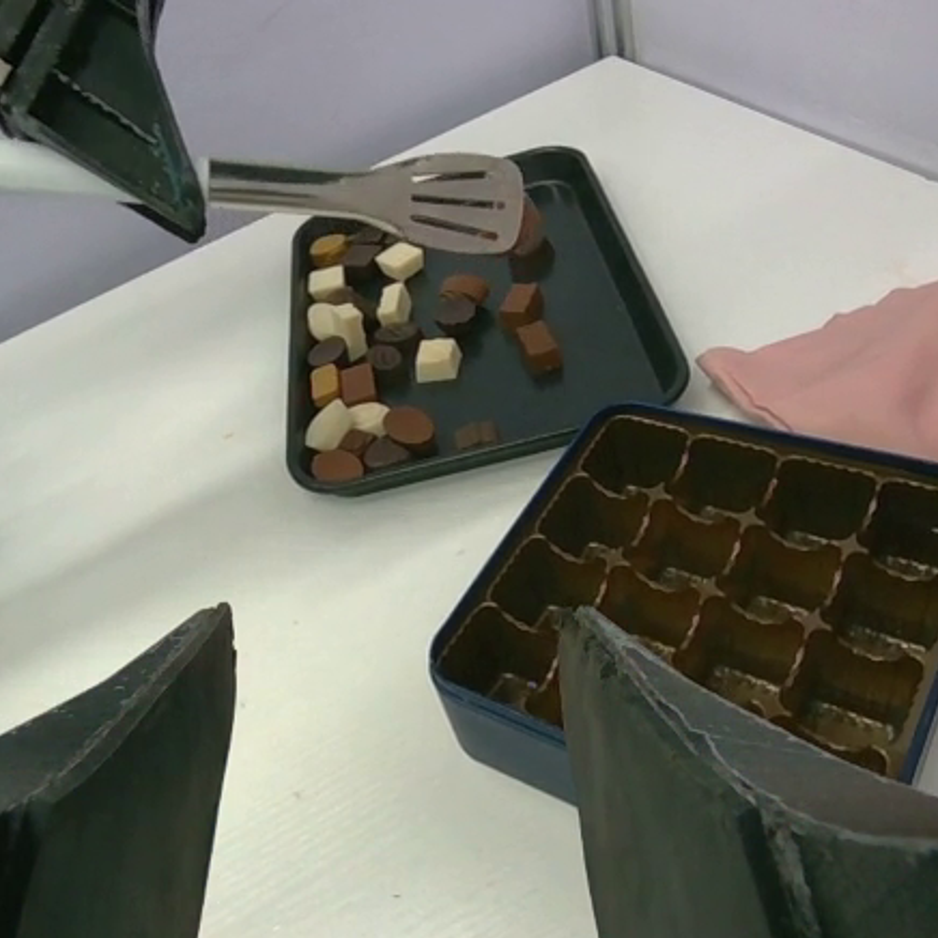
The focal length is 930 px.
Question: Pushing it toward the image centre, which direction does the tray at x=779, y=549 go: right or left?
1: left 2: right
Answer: 1

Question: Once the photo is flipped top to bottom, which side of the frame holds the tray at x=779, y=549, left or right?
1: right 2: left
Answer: 1

